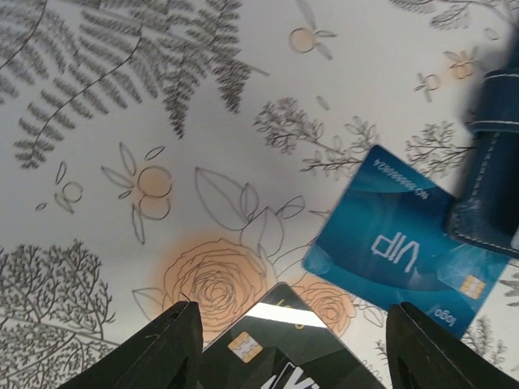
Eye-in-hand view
To back off from the teal-blue credit card at column 384, row 251, should the gripper slide right or left?
Answer: Left.
Which way must the black card at column 279, row 352 move to reach the teal-blue credit card at column 384, row 251, left or right?
Answer: Right.
In the camera image, is the teal-blue credit card at column 384, row 251 up or down from the black card at column 279, row 352?
Answer: Up.
